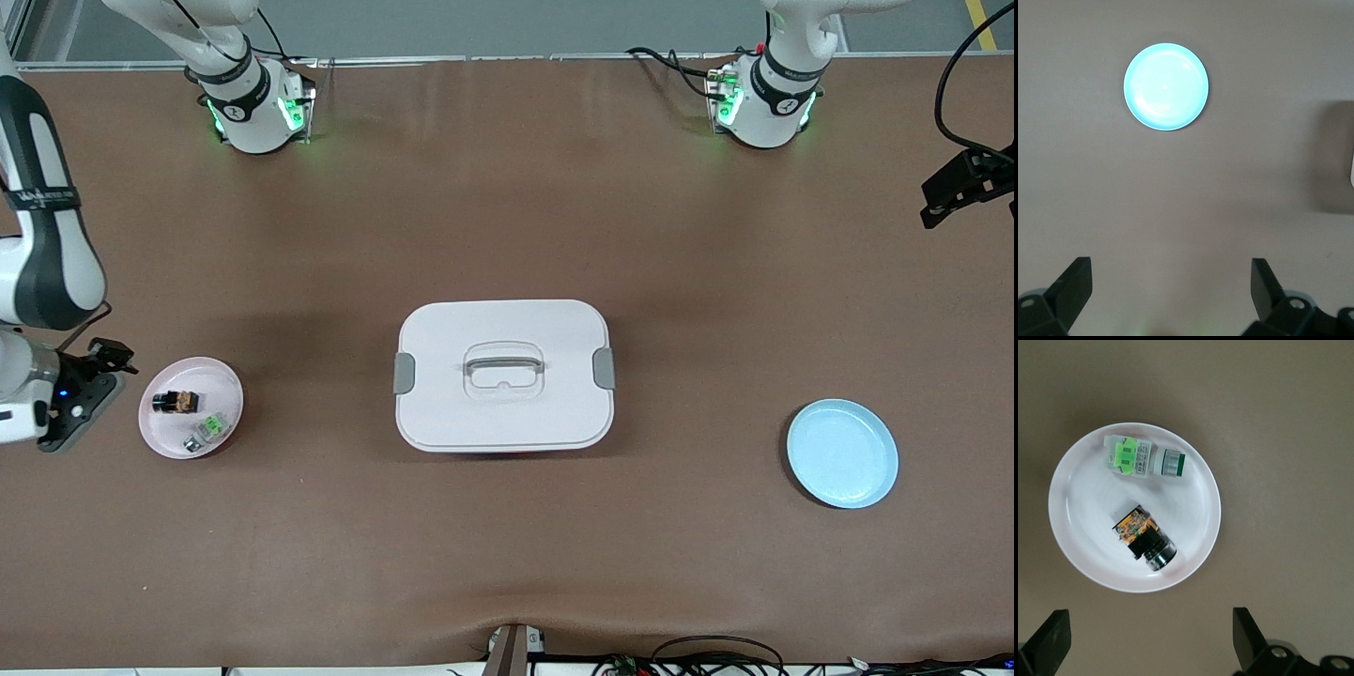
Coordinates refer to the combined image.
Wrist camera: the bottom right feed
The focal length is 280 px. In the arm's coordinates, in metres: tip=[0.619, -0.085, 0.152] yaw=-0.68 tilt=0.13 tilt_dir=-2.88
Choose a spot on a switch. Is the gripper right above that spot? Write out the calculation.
Switch: at (1143, 460)
Going straight down, the gripper lands at: (1168, 538)
Offset right in the picture: about -0.022 m
Offset up in the picture: about 0.083 m
Picture right, in the arm's axes = (cos(yaw), sin(yaw)) = (cos(-0.68), sin(-0.68)) = (0.778, -0.629)
Picture up, in the arm's axes = (-sin(yaw), cos(yaw)) = (0.629, 0.778)
Move = offset right * picture right + offset up * picture up = -0.022 * (0.778, -0.629) + 0.083 * (0.629, 0.778) = (0.035, 0.078) m
Goal = tip + move = (0.619, -0.085) + (0.035, 0.078) = (0.654, -0.007) m
Length of the move = sqrt(0.035^2 + 0.078^2) = 0.085 m
Lined up (within 0.02 m)? 0.085 >= 0.02, so no
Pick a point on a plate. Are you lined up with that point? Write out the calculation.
Plate: at (1082, 511)
Going straight down, the gripper lands at: (1168, 538)
Offset right in the picture: about -0.098 m
Offset up in the picture: about 0.026 m
Picture right, in the arm's axes = (cos(yaw), sin(yaw)) = (cos(-0.68), sin(-0.68)) = (0.778, -0.629)
Picture up, in the arm's axes = (-sin(yaw), cos(yaw)) = (0.629, 0.778)
Move = offset right * picture right + offset up * picture up = -0.098 * (0.778, -0.629) + 0.026 * (0.629, 0.778) = (-0.060, 0.082) m
Goal = tip + move = (0.619, -0.085) + (-0.060, 0.082) = (0.559, -0.003) m
Length of the move = sqrt((-0.060)^2 + 0.082^2) = 0.102 m
Lined up (within 0.02 m)? 0.102 >= 0.02, so no
